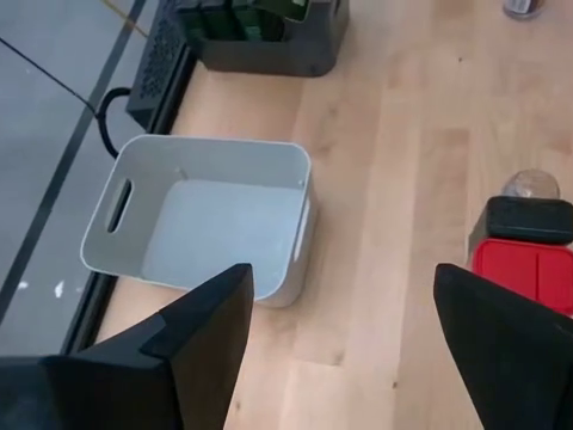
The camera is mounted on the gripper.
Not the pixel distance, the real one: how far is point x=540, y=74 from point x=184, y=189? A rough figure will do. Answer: 40 cm
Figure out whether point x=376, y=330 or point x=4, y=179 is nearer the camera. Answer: point x=376, y=330
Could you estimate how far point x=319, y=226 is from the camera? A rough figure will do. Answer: 39 cm
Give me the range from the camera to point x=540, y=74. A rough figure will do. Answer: 39 cm
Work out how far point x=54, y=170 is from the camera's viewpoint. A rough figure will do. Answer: 175 cm
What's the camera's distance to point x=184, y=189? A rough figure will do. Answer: 44 cm
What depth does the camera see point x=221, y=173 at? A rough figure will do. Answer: 41 cm
